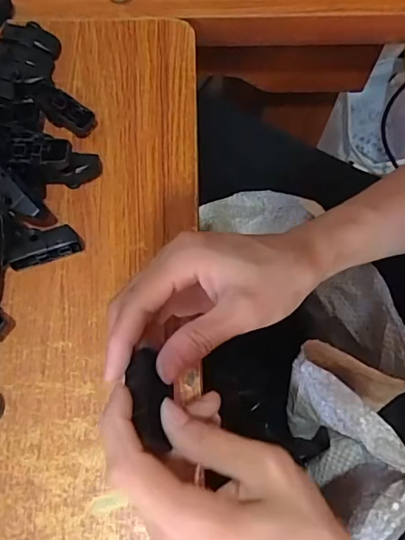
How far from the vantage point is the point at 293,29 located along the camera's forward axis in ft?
1.37

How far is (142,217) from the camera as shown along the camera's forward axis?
33.4 centimetres

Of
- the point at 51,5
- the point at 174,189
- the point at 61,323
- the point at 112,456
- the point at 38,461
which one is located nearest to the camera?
the point at 112,456

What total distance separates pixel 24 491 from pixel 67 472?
25mm

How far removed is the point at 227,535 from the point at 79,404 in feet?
0.45

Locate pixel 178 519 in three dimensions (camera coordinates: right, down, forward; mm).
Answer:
(-10, 95, 184)

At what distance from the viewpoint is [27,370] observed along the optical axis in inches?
11.60

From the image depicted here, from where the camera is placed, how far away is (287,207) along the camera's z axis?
437mm

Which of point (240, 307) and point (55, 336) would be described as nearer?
point (240, 307)

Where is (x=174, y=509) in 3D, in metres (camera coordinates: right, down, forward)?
(-0.011, 0.092, 0.185)

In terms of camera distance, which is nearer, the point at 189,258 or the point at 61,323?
the point at 189,258

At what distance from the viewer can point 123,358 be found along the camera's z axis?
0.24m

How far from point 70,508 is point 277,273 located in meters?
0.17

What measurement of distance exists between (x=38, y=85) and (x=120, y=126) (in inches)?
2.57

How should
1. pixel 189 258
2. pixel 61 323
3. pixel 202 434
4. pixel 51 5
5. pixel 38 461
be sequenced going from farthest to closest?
pixel 51 5 > pixel 61 323 > pixel 38 461 > pixel 189 258 > pixel 202 434

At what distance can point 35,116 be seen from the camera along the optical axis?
1.115ft

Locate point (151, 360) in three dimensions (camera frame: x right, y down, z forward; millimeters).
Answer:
(-27, 46, 244)

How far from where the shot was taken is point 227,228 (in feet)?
1.49

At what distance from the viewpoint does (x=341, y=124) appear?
78.5 cm

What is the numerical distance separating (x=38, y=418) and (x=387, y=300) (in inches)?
9.77

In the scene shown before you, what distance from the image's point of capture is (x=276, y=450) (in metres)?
0.21

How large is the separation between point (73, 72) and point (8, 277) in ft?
0.56

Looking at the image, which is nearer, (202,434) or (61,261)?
(202,434)
